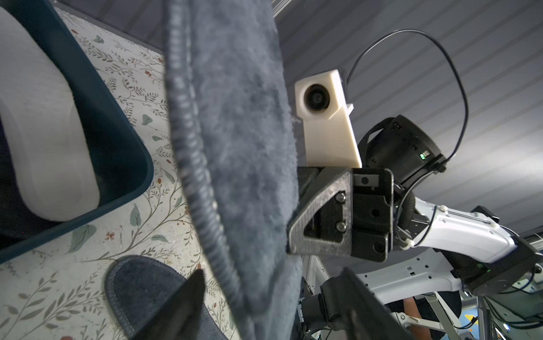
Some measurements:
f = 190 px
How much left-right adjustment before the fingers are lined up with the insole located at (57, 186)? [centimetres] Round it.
20 centimetres left.

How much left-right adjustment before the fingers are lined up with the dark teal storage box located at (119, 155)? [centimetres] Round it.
19 centimetres left.

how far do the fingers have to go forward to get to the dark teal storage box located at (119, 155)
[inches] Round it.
6 inches.

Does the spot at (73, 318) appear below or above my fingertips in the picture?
Below.

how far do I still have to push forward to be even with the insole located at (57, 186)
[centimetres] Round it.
9 centimetres.

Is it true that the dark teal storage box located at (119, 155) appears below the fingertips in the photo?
No.

